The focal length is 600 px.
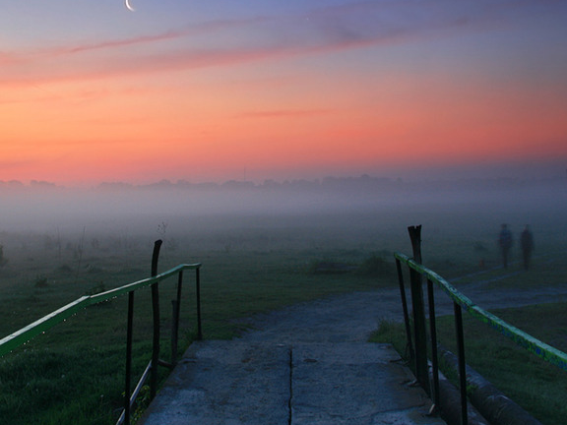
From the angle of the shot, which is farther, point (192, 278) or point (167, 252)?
point (167, 252)

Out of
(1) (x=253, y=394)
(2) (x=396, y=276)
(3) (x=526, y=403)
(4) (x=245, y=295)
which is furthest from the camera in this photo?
(2) (x=396, y=276)

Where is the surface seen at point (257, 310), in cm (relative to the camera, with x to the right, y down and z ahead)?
(-66, 249, 1527)

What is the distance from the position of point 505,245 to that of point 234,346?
90.5 ft

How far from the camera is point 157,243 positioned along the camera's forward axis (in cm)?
551

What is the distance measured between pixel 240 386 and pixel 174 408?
0.82 m

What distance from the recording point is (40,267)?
30.9 metres

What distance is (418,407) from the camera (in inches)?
197

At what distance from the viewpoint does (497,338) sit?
484 inches

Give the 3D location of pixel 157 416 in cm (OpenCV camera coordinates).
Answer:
(-102, 166, 489)

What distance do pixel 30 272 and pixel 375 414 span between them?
88.6ft

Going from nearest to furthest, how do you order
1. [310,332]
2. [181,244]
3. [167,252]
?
1. [310,332]
2. [167,252]
3. [181,244]

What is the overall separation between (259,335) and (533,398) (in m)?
5.73

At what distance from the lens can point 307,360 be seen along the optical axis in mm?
6632

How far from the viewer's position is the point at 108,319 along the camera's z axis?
14.2 m

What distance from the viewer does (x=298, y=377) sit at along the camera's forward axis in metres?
6.01

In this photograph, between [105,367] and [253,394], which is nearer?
[253,394]

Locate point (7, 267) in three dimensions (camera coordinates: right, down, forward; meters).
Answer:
(-14.43, 2.87, 31.36)

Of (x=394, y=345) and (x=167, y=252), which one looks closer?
(x=394, y=345)

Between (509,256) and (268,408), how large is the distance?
34.3 metres

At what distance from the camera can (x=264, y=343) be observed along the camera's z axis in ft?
24.7

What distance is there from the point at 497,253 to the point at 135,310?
100.0ft

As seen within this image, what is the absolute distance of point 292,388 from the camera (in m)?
5.67
